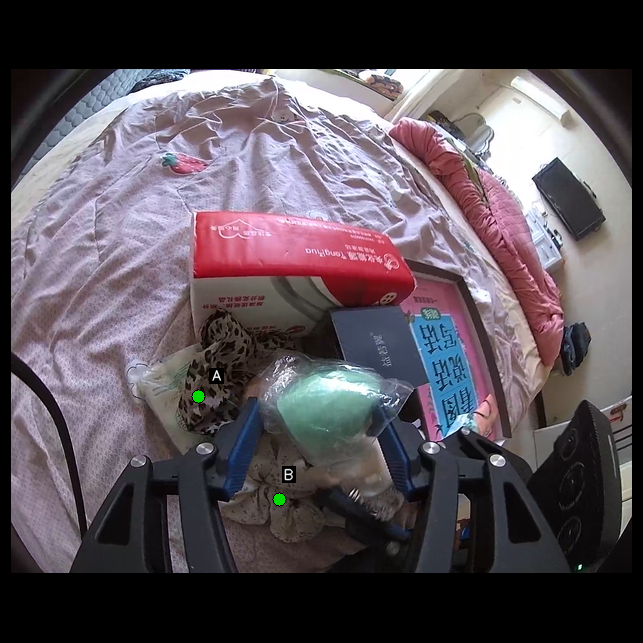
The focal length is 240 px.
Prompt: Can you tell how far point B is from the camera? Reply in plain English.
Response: The range from the camera to point B is 0.14 m.

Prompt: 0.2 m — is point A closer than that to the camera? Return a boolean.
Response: true

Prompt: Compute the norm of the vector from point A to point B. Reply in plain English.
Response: A straight line from point A to point B would be 0.09 m long.

